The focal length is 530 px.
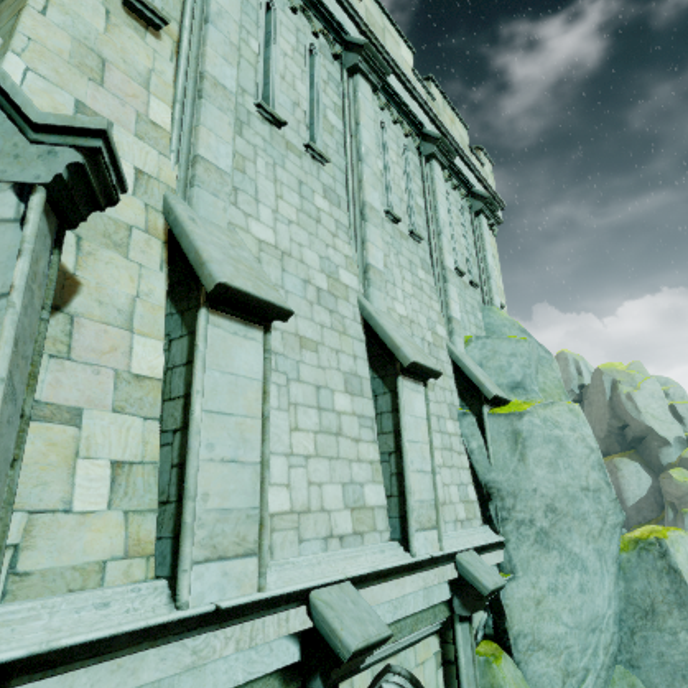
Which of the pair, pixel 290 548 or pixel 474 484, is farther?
pixel 474 484

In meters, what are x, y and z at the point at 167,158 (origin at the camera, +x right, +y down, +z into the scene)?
(-1.75, -1.85, 5.04)

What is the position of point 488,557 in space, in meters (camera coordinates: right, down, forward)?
(2.17, 3.15, 8.39)

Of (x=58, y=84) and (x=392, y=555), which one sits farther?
(x=392, y=555)

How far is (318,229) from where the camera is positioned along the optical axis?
719 cm

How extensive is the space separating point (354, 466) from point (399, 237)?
4.80 meters

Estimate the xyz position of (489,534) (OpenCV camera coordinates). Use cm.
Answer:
(235, 300, 894)

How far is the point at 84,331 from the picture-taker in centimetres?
389

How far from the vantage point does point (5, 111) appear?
290 centimetres

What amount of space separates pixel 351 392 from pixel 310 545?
6.46 feet

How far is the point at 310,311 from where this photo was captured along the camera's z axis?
6.47 m

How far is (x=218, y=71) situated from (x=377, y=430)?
4.81m

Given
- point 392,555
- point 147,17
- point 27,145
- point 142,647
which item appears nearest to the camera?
point 27,145

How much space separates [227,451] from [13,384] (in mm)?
1808

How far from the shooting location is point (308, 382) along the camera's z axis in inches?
239

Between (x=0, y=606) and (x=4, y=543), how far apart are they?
0.48m

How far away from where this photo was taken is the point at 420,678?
6.83 metres

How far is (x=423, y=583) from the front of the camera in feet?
21.6

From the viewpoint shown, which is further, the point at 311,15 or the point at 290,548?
the point at 311,15

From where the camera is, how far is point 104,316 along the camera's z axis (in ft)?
13.3

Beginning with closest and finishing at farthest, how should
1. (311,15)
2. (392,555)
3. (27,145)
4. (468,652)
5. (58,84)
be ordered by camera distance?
(27,145)
(58,84)
(392,555)
(468,652)
(311,15)

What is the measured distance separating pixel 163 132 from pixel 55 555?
380 centimetres

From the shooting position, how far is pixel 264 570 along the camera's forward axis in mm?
4394
